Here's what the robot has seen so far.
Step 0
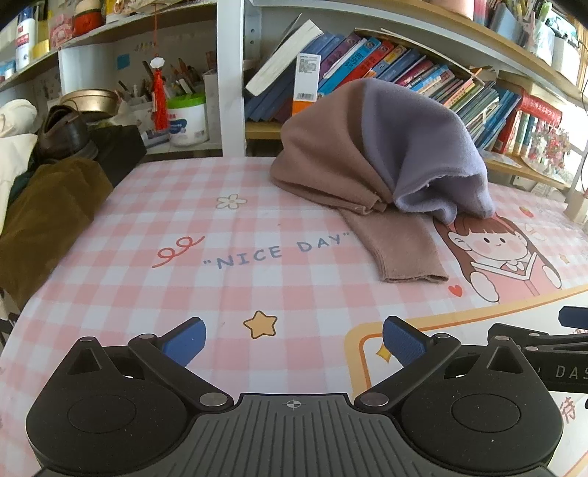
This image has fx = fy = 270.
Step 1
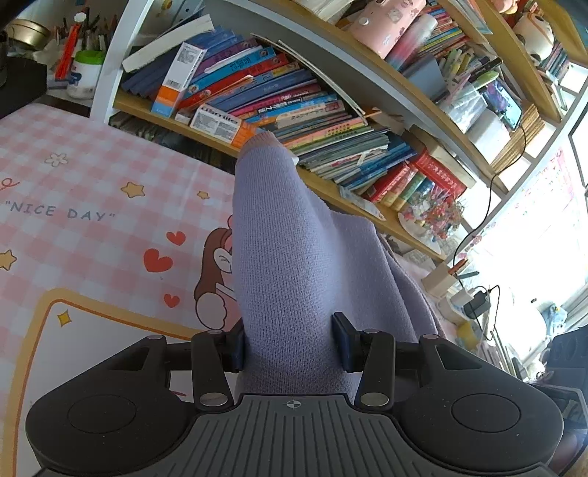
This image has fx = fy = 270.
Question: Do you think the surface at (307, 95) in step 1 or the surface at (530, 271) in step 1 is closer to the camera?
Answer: The surface at (307, 95) in step 1.

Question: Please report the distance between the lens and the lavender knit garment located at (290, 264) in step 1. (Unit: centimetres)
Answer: 12.2 centimetres.

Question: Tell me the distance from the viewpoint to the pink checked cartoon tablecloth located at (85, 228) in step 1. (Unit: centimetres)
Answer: 23.2 centimetres.

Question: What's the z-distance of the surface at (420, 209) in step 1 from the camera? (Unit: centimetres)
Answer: 62.4 centimetres.

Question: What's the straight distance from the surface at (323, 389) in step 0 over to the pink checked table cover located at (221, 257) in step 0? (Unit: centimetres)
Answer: 15.4 centimetres.

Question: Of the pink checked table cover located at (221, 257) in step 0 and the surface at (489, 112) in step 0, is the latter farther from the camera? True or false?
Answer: True.

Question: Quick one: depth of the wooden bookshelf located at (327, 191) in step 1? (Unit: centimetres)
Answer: 56.7 centimetres.

